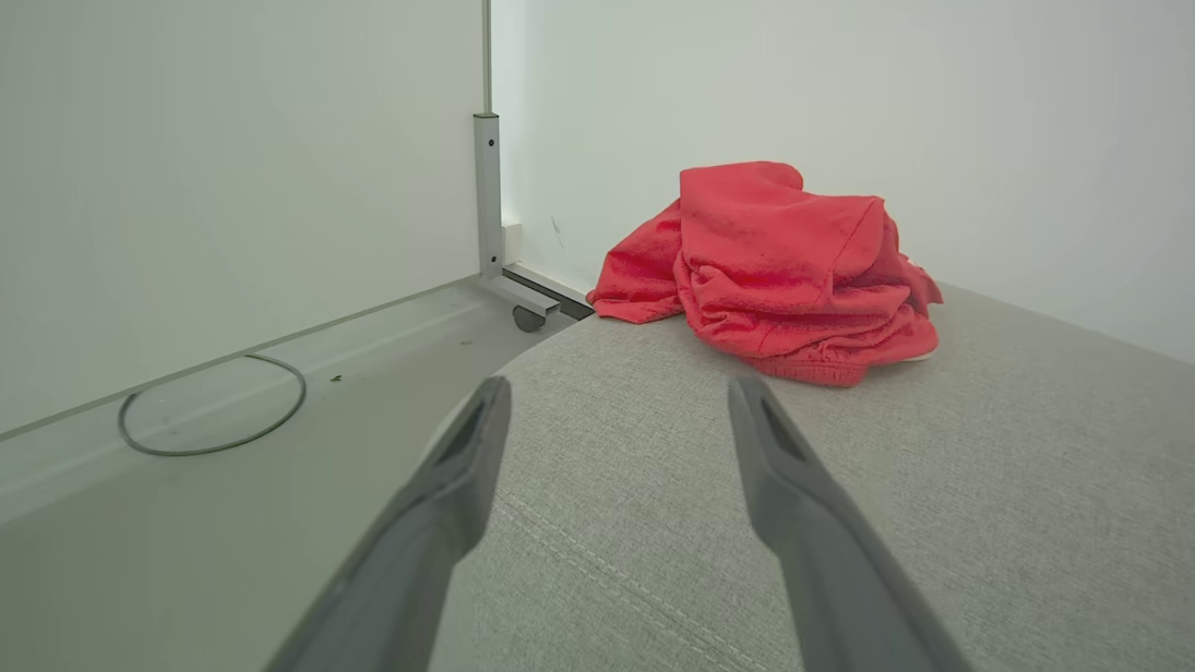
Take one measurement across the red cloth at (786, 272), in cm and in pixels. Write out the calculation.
Physical span ~ 22.6 cm
Opposite edges: (645, 223), (931, 323)
Span in the image = sqrt((931 - 645)**2 + (323 - 223)**2) = 303 px
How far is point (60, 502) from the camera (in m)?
0.608
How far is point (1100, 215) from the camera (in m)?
0.574
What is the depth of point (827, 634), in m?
0.064
